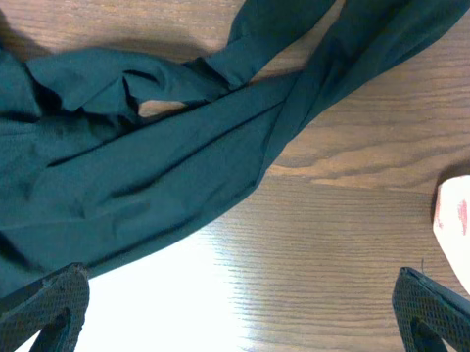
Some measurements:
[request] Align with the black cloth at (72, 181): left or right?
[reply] Left, no doubt.
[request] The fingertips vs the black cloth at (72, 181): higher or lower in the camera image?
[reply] The fingertips are lower in the camera image.
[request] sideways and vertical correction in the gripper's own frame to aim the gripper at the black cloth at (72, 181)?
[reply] Move the gripper 16.2 centimeters to the left and 6.0 centimeters down.
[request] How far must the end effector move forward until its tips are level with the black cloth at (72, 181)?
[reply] About 19.9 centimeters along the axis.
